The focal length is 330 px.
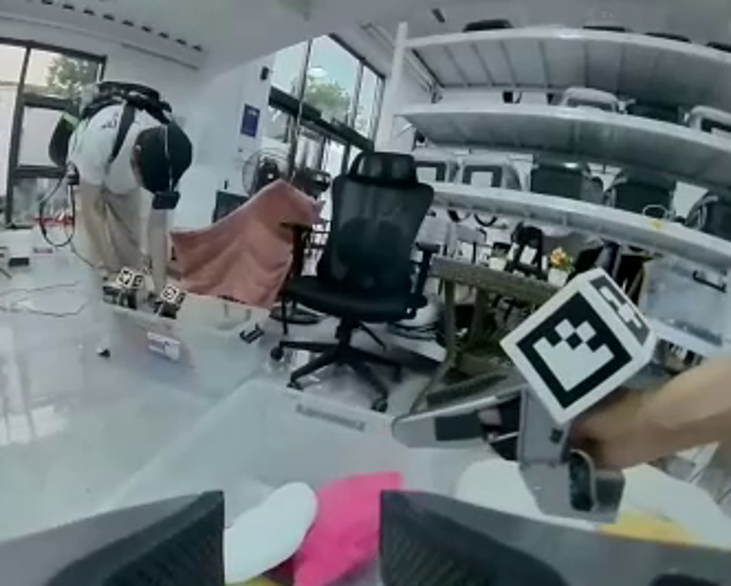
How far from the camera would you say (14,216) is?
255.2 centimetres

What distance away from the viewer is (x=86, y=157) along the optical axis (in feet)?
3.041

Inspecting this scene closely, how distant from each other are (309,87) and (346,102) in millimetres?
1206

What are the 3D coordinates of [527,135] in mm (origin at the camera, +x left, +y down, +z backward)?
(-943, -905, -1817)

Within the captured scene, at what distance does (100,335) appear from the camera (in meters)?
1.403

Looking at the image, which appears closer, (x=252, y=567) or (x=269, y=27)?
(x=252, y=567)

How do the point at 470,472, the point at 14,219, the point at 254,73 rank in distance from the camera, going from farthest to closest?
the point at 254,73, the point at 14,219, the point at 470,472

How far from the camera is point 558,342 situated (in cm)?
19.3

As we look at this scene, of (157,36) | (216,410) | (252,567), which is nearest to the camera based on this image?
(252,567)

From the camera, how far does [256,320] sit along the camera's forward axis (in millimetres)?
1394

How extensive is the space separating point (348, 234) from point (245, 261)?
0.544 meters

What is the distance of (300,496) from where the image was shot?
500 millimetres

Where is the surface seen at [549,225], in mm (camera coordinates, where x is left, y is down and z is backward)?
(-1164, -433, -2044)

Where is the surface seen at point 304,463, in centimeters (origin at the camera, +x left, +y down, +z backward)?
(14.4, 43.3, -76.7)

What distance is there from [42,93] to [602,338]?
16.470ft

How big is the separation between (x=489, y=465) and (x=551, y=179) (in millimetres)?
1447

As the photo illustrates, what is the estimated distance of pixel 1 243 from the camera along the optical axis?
227.9cm

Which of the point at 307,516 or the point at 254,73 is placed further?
the point at 254,73

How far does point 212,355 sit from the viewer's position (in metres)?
1.106

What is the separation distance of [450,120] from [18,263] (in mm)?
4246

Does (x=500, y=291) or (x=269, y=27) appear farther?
(x=269, y=27)

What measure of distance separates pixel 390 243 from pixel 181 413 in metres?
1.231

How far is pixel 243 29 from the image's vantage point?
321.2 cm
